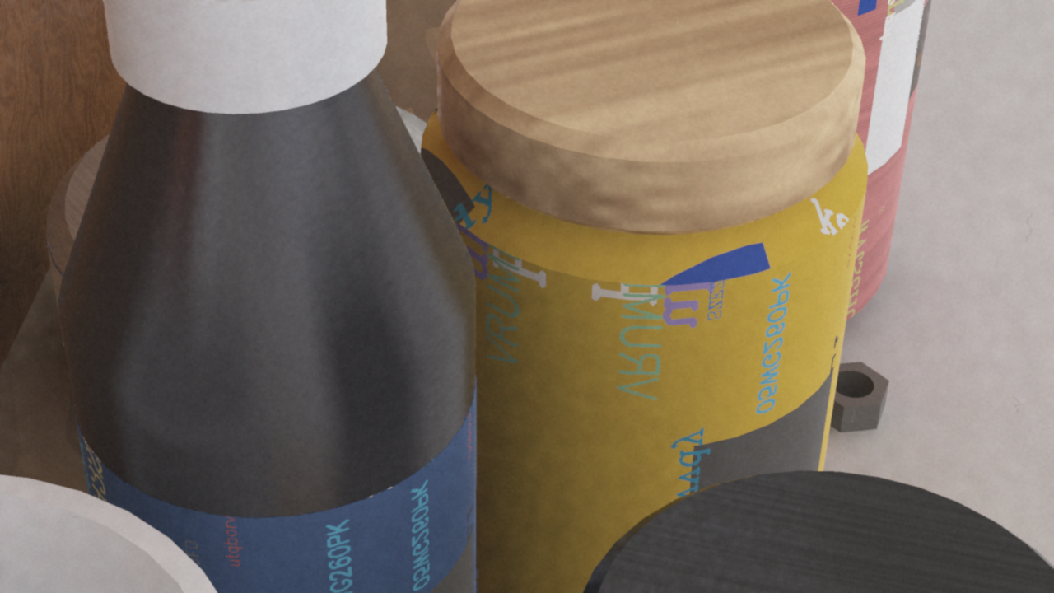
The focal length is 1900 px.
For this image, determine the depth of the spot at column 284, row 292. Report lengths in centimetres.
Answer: 20.5 centimetres
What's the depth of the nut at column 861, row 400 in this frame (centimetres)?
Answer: 36.6 centimetres
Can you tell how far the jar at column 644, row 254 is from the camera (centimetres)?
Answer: 25.6 centimetres
